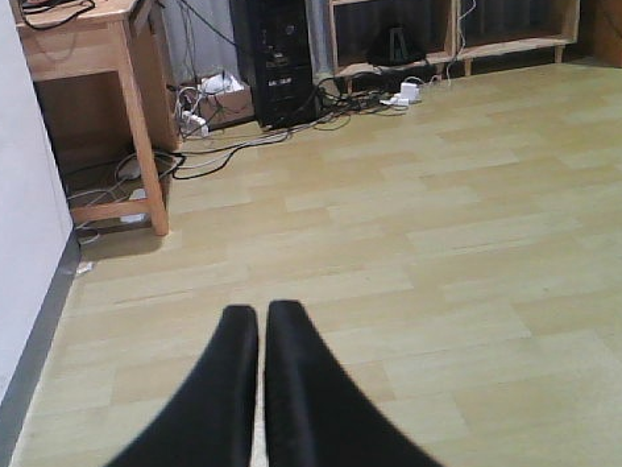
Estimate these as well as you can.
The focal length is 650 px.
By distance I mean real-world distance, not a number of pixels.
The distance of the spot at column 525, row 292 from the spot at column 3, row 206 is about 1.28 metres.
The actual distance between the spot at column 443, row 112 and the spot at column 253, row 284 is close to 1.59 metres.
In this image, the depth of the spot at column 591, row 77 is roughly 3.10 metres.
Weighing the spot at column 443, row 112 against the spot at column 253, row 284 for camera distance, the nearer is the spot at column 253, row 284.
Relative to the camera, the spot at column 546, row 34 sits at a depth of 3.35 metres.
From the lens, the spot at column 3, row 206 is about 1.48 metres away.
